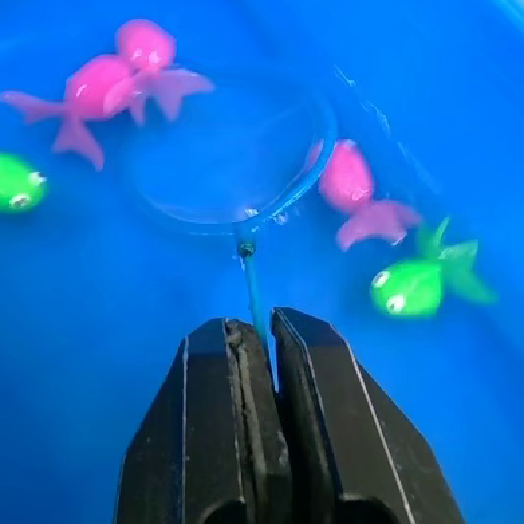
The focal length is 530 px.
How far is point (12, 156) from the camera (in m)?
0.153
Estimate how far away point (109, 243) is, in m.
0.147
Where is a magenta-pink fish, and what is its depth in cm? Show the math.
Pixel: (347, 185)
Endpoints: (324, 169), (388, 241)
Apparent size = √((388 - 324)² + (241 - 169)²) = 96 px
Actual size ≈ 2.9 cm
Depth = focal length · actual size / apparent size = 530 · 2.9 / 96 = 16.0 cm
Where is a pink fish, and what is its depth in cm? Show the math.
Pixel: (145, 44)
Endpoints: (116, 46), (176, 117)
Apparent size = √((176 - 116)² + (117 - 46)²) = 93 px
Actual size ≈ 3.0 cm
Depth = focal length · actual size / apparent size = 530 · 3.0 / 93 = 17.1 cm
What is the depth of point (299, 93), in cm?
16.8
